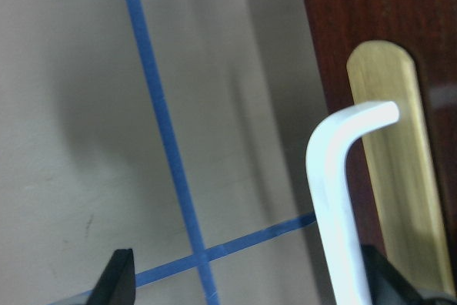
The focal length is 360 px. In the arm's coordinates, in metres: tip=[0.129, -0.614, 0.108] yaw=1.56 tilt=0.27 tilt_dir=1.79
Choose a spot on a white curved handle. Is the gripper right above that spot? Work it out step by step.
White curved handle: pixel (331, 141)
Going straight down, the gripper lands at: (192, 197)
Gap right in the image ≈ 0.025 m
Gap up in the image ≈ 0.052 m
Image right, in the arm's axes = (cos(yaw), sin(yaw)) = (cos(1.56), sin(1.56)) = (0.011, 1.000)
Image up, in the arm's axes = (-sin(yaw), cos(yaw)) = (-1.000, 0.011)
Move = gap right × image right + gap up × image up = 0.025 × (0.011, 1.000) + 0.052 × (-1.000, 0.011) = (-0.052, 0.026) m
Target = tip + move = (0.129, -0.614) + (-0.052, 0.026) = (0.077, -0.588) m
Length of the move = √((-0.052)² + 0.026²) = 0.058 m
Lined up (within 0.02 m)? 0.058 ≥ 0.02, so no
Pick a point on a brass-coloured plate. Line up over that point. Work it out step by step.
Brass-coloured plate: pixel (381, 68)
Going straight down, the gripper lands at: (192, 197)
Gap right in the image ≈ 0.050 m
Gap up in the image ≈ 0.080 m
Image right, in the arm's axes = (cos(yaw), sin(yaw)) = (cos(1.56), sin(1.56)) = (0.011, 1.000)
Image up, in the arm's axes = (-sin(yaw), cos(yaw)) = (-1.000, 0.011)
Move = gap right × image right + gap up × image up = 0.050 × (0.011, 1.000) + 0.080 × (-1.000, 0.011) = (-0.079, 0.051) m
Target = tip + move = (0.129, -0.614) + (-0.079, 0.051) = (0.050, -0.563) m
Length of the move = √((-0.079)² + 0.051²) = 0.094 m
Lined up before moving (within 0.02 m)? 0.094 ≥ 0.02, so no
